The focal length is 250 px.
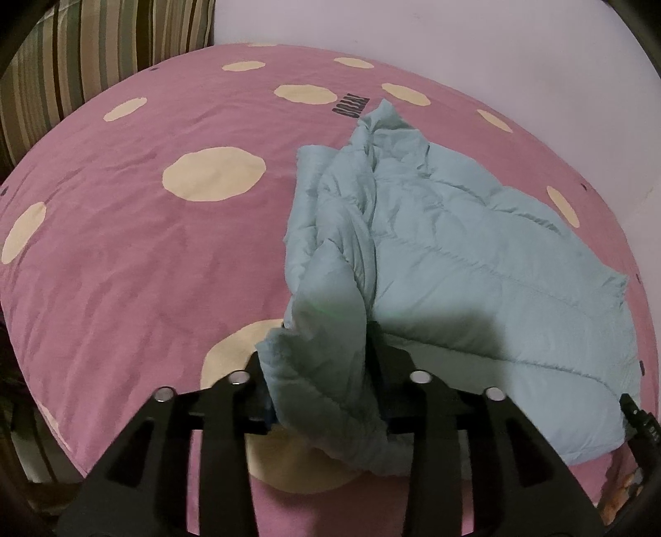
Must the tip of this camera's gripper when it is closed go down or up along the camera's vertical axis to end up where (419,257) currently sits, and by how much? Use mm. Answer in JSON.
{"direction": "up", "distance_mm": 42}

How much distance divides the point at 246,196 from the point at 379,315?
0.143 m

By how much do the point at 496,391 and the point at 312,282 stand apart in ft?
0.281

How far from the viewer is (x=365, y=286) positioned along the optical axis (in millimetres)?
132

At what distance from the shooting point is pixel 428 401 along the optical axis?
0.064 m

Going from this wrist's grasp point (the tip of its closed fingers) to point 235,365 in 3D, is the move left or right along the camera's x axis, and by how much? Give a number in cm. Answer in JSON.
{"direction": "left", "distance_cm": 5.2}

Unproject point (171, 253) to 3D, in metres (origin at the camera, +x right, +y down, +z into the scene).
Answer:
(-0.114, -0.012, 0.157)

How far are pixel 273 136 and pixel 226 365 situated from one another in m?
0.245

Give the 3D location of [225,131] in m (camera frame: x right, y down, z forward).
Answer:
(-0.126, -0.166, 0.255)

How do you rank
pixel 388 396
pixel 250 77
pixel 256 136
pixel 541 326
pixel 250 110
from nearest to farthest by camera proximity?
1. pixel 388 396
2. pixel 541 326
3. pixel 256 136
4. pixel 250 110
5. pixel 250 77

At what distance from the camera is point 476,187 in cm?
19.9

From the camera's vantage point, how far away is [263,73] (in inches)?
15.70

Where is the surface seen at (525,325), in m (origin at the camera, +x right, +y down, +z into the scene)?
(0.126, 0.036, 0.126)

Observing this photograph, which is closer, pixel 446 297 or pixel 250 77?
pixel 446 297

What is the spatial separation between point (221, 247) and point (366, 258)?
0.329 feet

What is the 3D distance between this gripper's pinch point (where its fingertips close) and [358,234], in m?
0.058

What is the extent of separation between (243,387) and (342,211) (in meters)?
0.107

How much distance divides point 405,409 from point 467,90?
2.726ft

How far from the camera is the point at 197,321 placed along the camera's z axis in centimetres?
13.5

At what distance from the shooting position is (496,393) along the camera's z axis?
0.064 m

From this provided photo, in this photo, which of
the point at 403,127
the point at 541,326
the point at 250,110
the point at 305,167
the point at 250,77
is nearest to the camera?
the point at 541,326

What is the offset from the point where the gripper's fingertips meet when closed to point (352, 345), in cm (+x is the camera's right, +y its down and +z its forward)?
(0.9, -0.4, -3.1)

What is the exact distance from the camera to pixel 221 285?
0.151 m

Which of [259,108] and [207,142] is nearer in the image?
[207,142]

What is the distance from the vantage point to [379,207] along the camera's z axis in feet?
0.544

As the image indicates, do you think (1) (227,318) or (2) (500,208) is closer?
(1) (227,318)

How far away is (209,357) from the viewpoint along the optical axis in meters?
0.125
